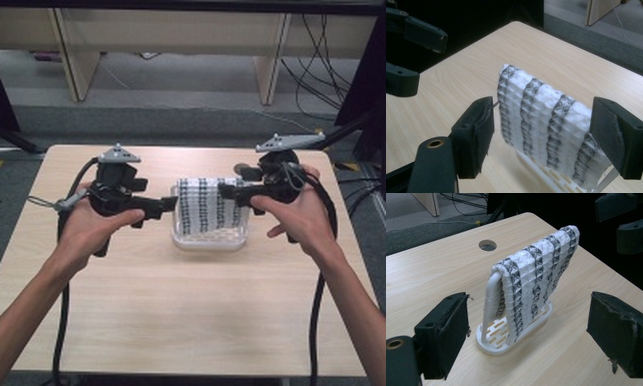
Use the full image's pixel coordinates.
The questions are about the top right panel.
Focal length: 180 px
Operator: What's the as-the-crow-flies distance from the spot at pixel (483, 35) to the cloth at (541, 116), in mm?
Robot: Approx. 1417 mm
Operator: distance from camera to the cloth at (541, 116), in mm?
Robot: Approx. 169 mm
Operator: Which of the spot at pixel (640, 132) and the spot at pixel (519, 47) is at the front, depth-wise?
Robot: The spot at pixel (640, 132)
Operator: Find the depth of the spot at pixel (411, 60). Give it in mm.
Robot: Approx. 1285 mm
